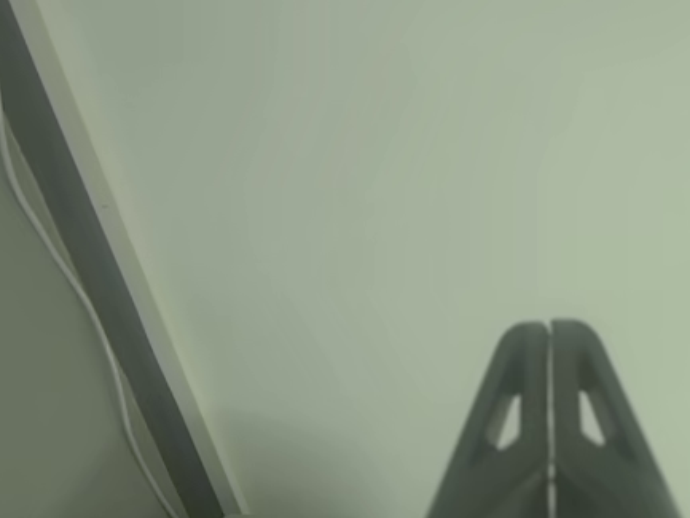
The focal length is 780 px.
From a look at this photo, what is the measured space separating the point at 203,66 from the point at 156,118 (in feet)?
0.24

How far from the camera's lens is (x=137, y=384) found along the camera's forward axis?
0.94 m

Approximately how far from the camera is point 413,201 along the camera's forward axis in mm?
736

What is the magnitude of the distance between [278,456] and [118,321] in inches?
9.24

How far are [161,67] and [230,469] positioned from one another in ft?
1.61

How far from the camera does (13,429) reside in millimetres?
785

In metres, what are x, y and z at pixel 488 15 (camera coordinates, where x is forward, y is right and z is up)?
(0.631, 0.115, 0.199)

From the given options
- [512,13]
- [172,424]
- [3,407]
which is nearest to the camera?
[512,13]

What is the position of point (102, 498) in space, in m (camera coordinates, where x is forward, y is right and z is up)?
(0.890, -0.243, -0.249)

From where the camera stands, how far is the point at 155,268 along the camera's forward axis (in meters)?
0.87

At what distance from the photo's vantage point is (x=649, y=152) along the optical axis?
643mm

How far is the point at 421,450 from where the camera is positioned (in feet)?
2.94

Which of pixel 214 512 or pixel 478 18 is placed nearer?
pixel 478 18

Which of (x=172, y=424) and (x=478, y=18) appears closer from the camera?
(x=478, y=18)

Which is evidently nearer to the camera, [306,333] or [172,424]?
[306,333]

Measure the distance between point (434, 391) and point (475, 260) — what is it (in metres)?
0.17

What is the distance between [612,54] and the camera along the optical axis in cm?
61.3

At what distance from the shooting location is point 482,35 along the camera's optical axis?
0.64 metres

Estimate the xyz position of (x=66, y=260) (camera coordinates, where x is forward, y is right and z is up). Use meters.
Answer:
(0.866, -0.266, -0.002)

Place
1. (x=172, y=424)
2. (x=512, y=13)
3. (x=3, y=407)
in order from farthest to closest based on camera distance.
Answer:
(x=172, y=424), (x=3, y=407), (x=512, y=13)

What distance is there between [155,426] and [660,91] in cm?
67.8

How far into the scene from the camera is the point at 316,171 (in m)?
0.75

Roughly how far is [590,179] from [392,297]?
0.24 metres
